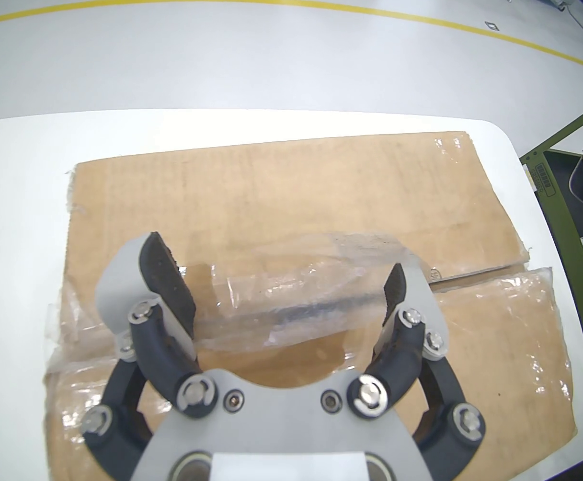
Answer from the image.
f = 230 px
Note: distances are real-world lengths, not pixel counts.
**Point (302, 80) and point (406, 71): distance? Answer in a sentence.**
The distance from point (302, 80) to point (406, 71) is 71.3 centimetres.

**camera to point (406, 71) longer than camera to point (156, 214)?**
yep

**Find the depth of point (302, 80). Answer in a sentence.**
The estimated depth of point (302, 80) from the camera is 128.4 centimetres.

